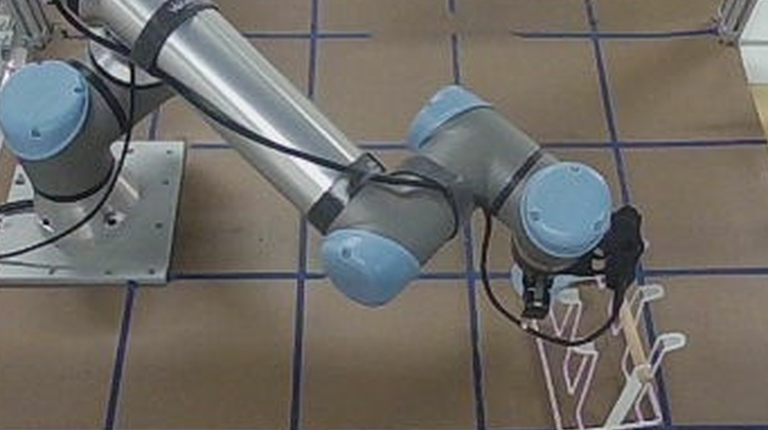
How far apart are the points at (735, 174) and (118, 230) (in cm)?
92.3
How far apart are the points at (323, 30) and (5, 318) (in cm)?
70.1
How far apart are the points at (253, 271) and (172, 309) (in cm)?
12.5
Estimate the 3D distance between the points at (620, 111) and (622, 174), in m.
0.135
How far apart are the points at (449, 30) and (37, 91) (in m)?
0.709
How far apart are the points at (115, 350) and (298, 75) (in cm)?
55.4
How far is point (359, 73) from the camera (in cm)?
138.0
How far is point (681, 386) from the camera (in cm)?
109.0
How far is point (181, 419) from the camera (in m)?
1.078
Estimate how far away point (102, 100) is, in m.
1.059
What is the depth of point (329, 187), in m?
0.680
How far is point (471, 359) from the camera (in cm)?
111.3
